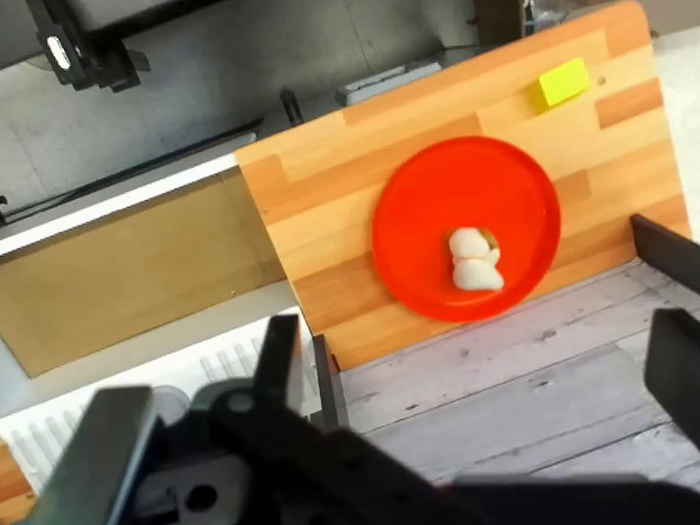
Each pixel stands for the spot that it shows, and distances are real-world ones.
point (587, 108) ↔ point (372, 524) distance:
57 cm
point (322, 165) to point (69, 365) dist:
38 cm
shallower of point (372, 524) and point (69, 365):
Point (372, 524)
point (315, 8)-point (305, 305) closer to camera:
Point (305, 305)
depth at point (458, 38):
109 cm
